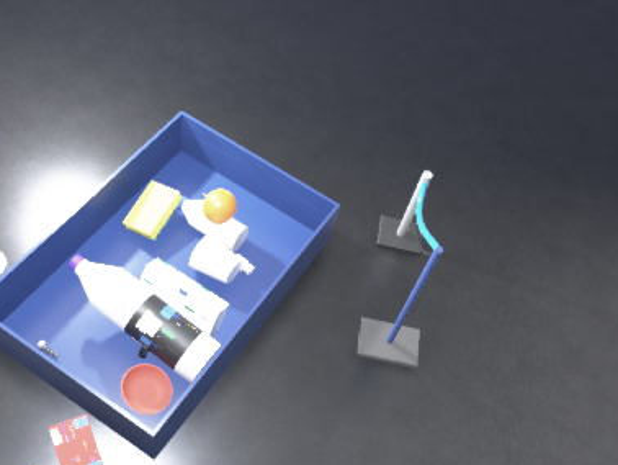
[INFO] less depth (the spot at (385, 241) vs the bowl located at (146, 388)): the bowl located at (146, 388)
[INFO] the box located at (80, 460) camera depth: 3.7 feet
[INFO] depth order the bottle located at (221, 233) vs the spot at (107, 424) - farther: the bottle located at (221, 233)
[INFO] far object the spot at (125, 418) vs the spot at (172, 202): the spot at (172, 202)
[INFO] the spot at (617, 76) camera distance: 6.9 feet
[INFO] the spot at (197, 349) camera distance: 4.3 feet
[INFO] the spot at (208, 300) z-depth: 4.5 feet
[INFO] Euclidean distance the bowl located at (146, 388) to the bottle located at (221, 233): 1.2 feet
